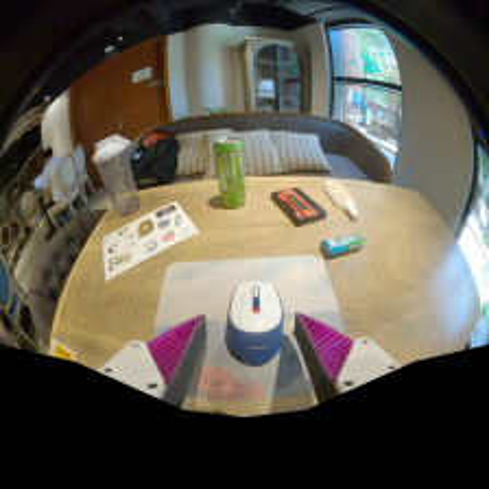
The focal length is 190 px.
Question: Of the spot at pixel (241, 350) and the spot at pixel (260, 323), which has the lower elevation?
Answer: the spot at pixel (241, 350)

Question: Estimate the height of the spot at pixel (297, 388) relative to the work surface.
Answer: 0.0 cm

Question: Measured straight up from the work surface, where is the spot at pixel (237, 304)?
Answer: 4.5 cm

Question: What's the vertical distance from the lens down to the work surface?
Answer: 24.2 cm

